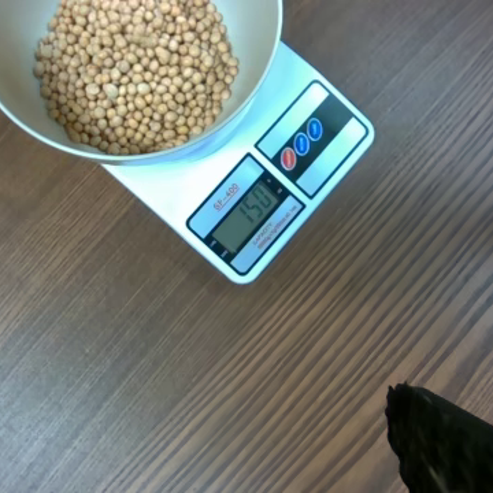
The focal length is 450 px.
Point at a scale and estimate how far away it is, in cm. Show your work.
Position in the image: (237, 193)
Edge pixels: (174, 228), (315, 70)
Size in pixels = √((315 − 174)² + (228 − 70)²) = 212 px
Physical size ≈ 15.0 cm
Distance = focal length × physical size ÷ size in pixels = 450 × 15.0 ÷ 212 = 31.8 cm
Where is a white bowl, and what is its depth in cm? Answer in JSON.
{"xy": [6, 22], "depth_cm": 25.4}
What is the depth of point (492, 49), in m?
0.337
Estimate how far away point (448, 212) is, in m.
0.325
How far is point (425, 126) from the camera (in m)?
0.331
